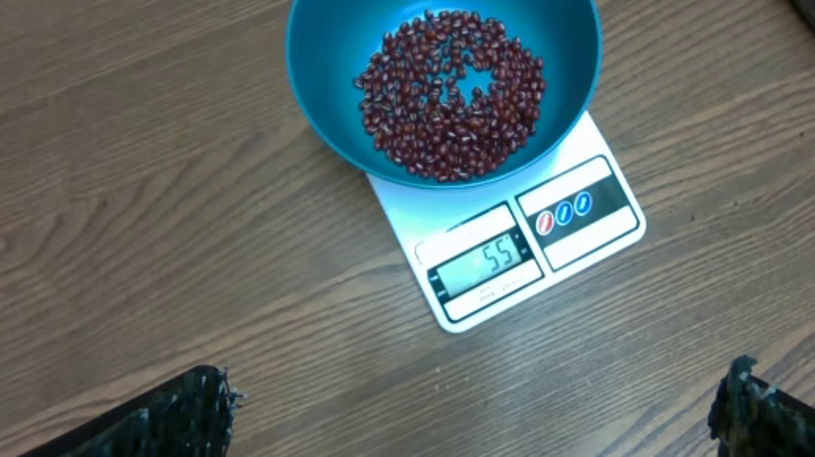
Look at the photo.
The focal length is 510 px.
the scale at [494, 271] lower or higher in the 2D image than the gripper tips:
higher
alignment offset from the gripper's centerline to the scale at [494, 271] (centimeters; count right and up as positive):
0.9, -10.6
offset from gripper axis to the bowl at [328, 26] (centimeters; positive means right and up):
-8.9, 4.0
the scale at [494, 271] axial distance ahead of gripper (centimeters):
21.1
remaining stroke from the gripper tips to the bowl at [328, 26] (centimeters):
24.8
